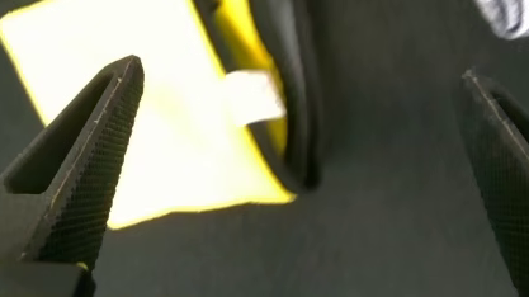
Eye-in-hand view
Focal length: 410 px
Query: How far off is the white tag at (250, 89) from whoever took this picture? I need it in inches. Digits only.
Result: 7.7
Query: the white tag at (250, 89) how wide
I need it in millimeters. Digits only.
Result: 25
